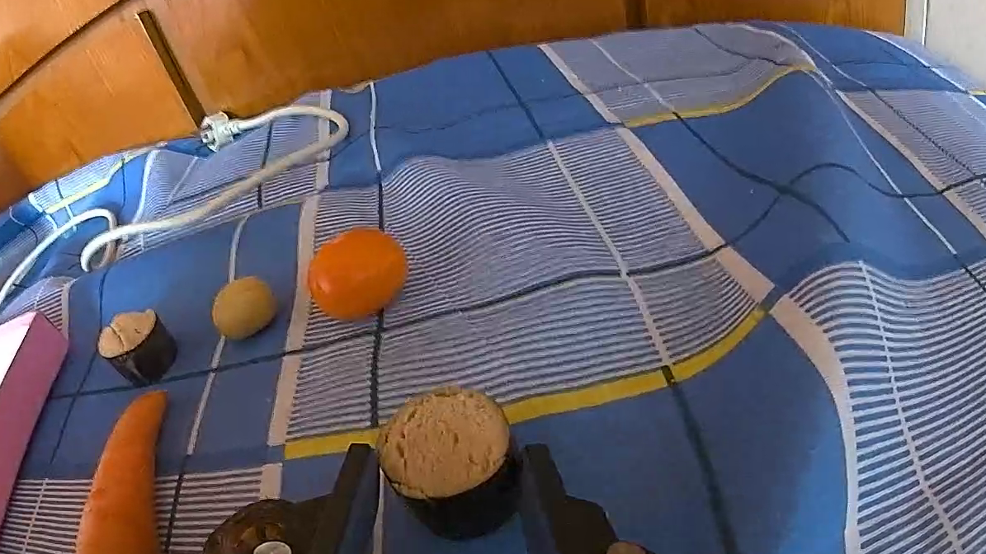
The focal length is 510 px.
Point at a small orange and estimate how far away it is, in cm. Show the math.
Pixel: (359, 269)
Edges: (312, 296), (402, 251)
Size in the image = √((402 − 312)² + (296 − 251)²) = 101 px
True size ≈ 3.9 cm
Distance from the camera = focal length × true size ÷ size in the image = 510 × 3.9 ÷ 101 = 19.7 cm
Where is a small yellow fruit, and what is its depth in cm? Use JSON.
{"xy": [244, 307], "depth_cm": 20.0}
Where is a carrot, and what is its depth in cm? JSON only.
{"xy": [116, 533], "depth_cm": 12.7}
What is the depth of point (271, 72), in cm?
37.0
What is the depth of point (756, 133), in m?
0.213
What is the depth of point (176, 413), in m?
0.188
